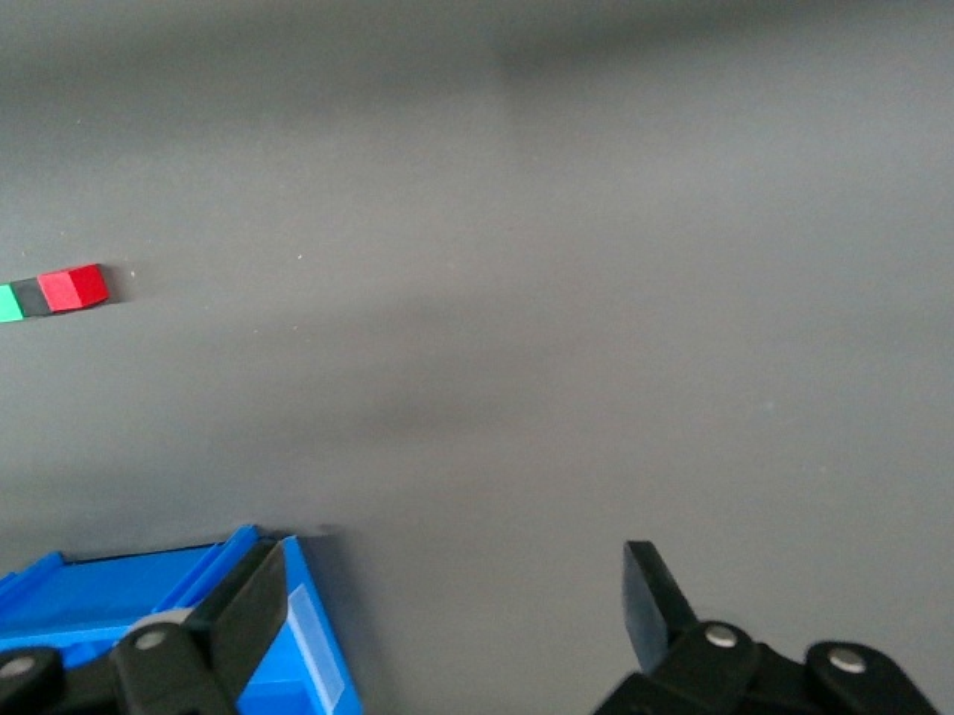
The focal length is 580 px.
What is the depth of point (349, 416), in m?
0.58
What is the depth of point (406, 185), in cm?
49.9
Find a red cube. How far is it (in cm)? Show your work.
Position in the image: (70, 289)
Edge pixels: (68, 268), (78, 307)
Apparent size = sqrt((78 - 68)**2 + (307 - 268)**2) = 40 px
Actual size ~ 3.7 cm
Depth = focal length * actual size / apparent size = 580 * 3.7 / 40 = 53.6 cm
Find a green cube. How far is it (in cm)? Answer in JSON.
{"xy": [11, 312], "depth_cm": 56.4}
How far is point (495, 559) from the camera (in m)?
0.62
